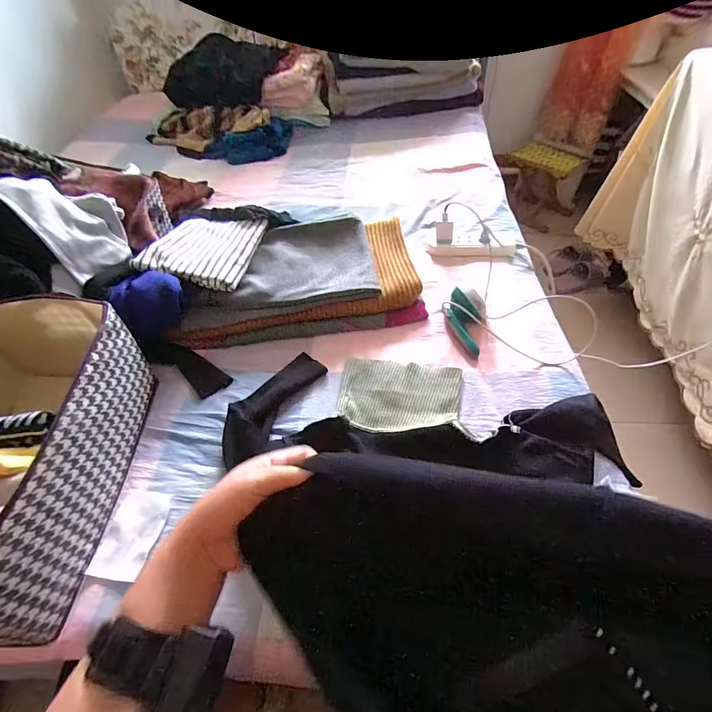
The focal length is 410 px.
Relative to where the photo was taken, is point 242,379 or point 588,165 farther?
point 588,165

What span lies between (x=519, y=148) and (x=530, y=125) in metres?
0.10

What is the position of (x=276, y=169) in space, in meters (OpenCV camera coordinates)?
(-0.255, -0.596, 1.303)

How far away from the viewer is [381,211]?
3.516 feet

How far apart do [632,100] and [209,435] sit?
2.02 meters

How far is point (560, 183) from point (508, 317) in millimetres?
1330

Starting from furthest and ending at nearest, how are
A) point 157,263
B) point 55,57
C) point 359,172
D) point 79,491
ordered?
point 55,57 > point 359,172 > point 157,263 > point 79,491

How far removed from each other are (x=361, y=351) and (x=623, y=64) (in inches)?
69.31

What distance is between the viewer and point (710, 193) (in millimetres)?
1007

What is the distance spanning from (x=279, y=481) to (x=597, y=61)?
80.47 inches

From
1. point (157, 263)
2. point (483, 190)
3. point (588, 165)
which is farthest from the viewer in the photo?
point (588, 165)

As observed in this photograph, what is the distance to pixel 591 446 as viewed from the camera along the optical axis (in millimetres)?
580

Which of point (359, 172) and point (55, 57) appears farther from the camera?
point (55, 57)

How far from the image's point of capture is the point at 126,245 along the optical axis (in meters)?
0.78

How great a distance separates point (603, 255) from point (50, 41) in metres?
2.26

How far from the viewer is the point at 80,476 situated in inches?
20.08

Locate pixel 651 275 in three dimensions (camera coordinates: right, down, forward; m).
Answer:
(0.885, -0.240, 1.220)

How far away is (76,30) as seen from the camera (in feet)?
5.06

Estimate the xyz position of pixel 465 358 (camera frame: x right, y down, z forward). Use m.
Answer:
(0.194, 0.004, 0.725)

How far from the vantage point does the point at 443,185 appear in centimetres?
113.4

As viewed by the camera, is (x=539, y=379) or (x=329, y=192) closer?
(x=539, y=379)

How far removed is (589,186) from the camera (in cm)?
182.9

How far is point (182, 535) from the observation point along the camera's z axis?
298 mm
